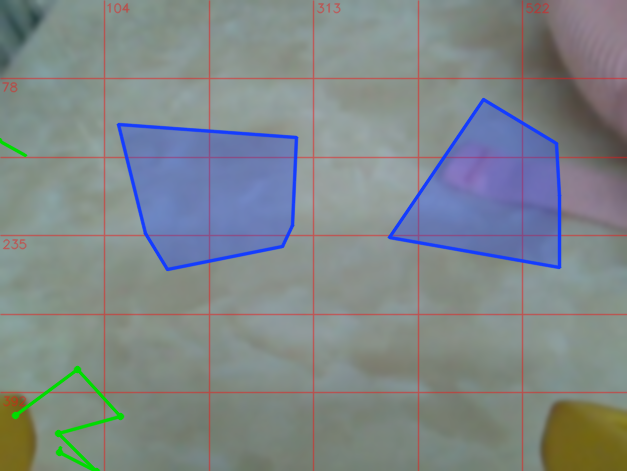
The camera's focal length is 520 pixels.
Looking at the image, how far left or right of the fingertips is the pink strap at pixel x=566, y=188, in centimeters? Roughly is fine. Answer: 11 to the right
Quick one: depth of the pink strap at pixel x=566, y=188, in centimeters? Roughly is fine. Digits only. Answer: 20
